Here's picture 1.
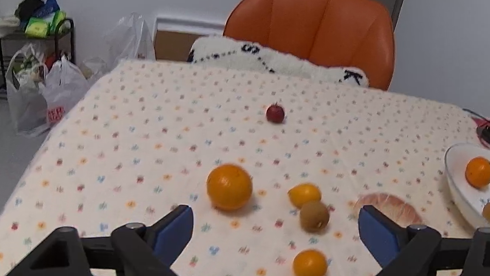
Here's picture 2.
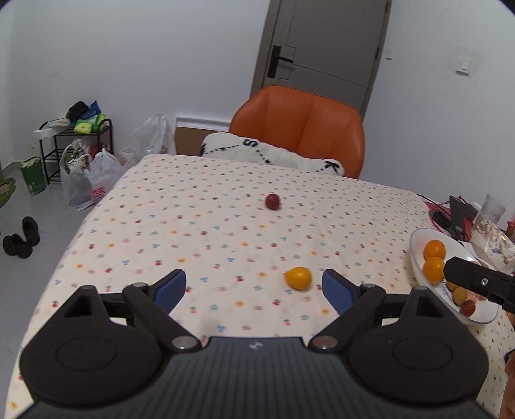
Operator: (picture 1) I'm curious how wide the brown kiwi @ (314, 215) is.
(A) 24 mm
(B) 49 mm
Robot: A
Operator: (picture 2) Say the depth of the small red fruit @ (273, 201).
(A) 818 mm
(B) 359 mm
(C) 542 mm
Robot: B
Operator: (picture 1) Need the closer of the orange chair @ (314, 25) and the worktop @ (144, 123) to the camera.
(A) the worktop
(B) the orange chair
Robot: A
